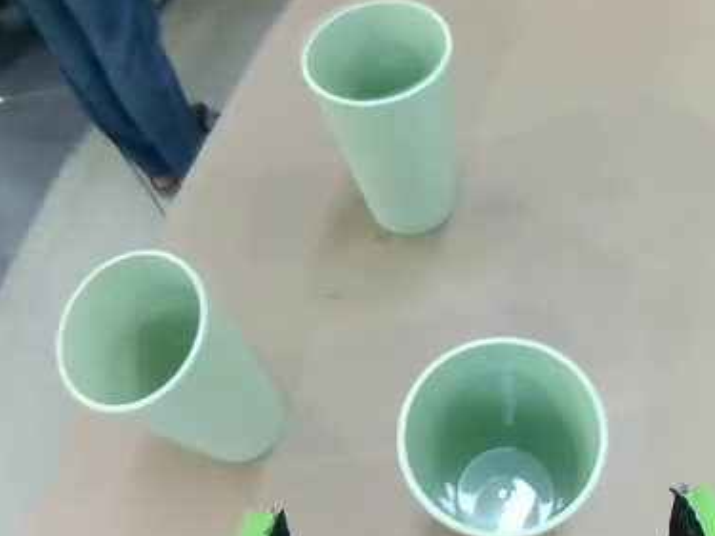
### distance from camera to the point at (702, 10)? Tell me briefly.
574 millimeters, roughly.

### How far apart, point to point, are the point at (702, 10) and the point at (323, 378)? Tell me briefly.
488 millimeters

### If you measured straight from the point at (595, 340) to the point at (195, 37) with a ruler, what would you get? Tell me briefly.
1934 millimeters or so.

